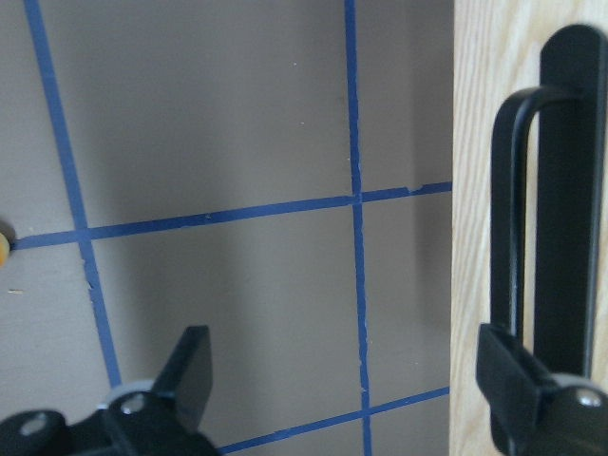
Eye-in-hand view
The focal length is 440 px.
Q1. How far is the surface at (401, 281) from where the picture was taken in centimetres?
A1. 46 centimeters

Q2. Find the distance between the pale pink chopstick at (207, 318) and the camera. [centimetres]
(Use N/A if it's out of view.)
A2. N/A

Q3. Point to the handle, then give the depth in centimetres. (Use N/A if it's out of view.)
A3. (560, 237), 20 centimeters

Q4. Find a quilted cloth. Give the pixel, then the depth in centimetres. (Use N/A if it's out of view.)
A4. N/A

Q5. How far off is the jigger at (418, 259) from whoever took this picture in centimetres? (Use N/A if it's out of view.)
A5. N/A

